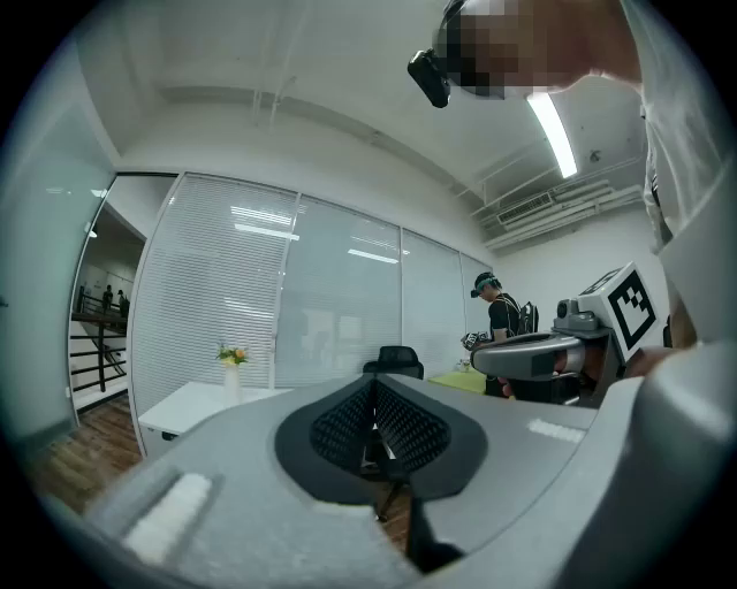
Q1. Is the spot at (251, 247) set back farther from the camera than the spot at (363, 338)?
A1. no

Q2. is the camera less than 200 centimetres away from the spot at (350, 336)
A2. yes

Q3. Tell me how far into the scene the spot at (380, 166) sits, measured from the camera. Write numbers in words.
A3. one hundred eighty-three centimetres

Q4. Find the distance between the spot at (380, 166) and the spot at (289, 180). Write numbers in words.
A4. one hundred fourteen centimetres

